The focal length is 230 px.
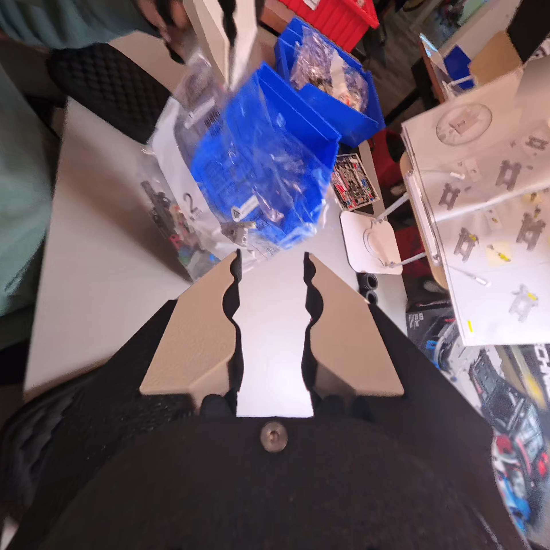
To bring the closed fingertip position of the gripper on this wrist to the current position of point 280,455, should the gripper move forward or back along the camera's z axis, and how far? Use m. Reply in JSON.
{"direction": "back", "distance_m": 0.106}

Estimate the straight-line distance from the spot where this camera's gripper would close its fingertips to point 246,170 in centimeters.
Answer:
7.2

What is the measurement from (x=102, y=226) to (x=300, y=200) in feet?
1.01

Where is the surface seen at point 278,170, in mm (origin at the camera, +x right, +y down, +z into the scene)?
(2, -73, 160)

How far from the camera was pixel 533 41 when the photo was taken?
49.69 inches

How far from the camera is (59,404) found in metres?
0.24

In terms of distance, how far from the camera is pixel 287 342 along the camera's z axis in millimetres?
419

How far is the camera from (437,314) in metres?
0.56

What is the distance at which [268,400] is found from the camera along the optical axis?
1.219ft

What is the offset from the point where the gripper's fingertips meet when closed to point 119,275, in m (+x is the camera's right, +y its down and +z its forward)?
(-0.212, 0.015, 0.163)

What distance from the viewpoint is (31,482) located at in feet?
0.71

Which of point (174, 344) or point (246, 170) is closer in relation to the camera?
point (174, 344)

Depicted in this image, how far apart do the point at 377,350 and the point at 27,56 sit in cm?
66.1

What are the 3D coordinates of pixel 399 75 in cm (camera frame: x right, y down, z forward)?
(179.3, -288.2, 333.3)

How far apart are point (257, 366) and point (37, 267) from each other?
32.4 centimetres

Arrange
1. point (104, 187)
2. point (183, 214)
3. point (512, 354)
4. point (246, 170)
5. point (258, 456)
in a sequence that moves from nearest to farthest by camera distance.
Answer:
1. point (258, 456)
2. point (246, 170)
3. point (183, 214)
4. point (104, 187)
5. point (512, 354)

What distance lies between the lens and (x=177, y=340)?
0.08 metres

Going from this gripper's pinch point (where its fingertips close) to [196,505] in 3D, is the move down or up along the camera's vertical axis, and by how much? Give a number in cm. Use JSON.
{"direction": "down", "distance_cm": 5.5}

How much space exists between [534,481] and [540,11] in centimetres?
213.8

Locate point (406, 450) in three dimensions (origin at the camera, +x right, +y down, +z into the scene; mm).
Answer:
(27, 36, 48)

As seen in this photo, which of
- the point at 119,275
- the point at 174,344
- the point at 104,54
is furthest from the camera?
the point at 104,54

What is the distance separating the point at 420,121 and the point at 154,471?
2.195 ft

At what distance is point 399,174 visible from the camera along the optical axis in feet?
6.72

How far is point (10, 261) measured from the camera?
9.96 inches

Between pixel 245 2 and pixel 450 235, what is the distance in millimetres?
463

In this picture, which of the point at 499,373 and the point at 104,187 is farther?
the point at 499,373

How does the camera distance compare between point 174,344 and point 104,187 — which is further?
point 104,187
